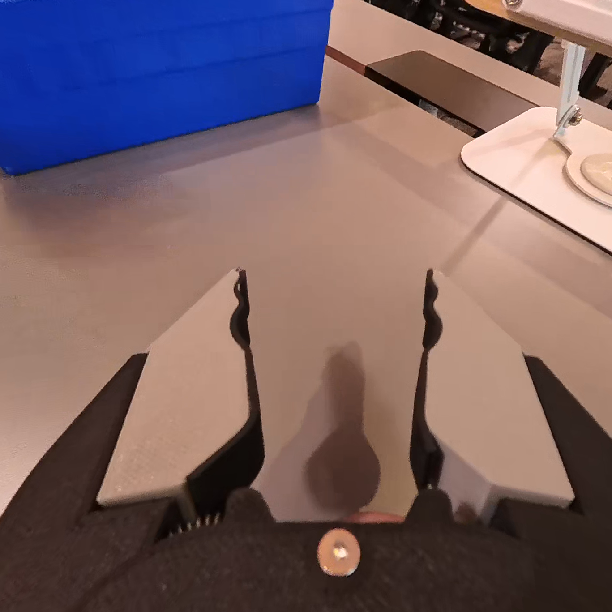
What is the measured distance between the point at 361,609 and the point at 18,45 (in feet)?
1.03

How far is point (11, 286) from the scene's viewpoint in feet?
0.74

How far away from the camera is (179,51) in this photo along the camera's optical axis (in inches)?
10.53

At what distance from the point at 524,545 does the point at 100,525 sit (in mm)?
64

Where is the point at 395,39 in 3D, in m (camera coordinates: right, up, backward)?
(0.120, 0.348, -0.461)

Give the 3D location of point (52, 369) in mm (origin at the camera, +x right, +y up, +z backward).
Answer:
(-125, -32, -194)

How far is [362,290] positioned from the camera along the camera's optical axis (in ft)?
0.73

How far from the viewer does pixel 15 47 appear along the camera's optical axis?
0.744 feet

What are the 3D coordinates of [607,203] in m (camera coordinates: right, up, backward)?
(0.235, 0.079, -0.259)

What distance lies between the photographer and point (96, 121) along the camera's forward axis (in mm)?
280

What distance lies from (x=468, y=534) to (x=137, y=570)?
0.149 feet

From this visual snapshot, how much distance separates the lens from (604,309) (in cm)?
21.1

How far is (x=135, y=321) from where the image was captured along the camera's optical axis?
0.691 ft

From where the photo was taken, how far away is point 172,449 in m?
0.07

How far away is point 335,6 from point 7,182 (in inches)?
19.89

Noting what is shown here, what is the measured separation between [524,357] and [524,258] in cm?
18.6

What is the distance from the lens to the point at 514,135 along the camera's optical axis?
1.056 feet

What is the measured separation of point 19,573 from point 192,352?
0.05m
